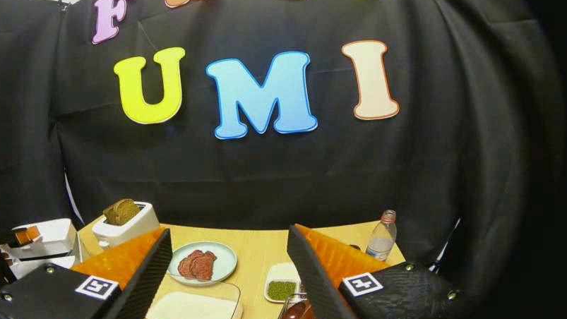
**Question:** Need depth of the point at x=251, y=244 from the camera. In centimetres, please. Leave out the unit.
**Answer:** 67.6

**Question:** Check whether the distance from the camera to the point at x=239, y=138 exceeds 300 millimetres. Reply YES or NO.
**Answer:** YES

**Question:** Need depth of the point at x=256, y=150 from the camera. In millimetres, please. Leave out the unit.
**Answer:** 771

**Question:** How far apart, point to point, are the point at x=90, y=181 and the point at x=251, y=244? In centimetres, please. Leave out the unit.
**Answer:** 79.8

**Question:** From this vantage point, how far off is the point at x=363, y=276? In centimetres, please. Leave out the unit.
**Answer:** 8.4

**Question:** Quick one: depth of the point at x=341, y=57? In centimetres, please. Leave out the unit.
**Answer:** 68.2

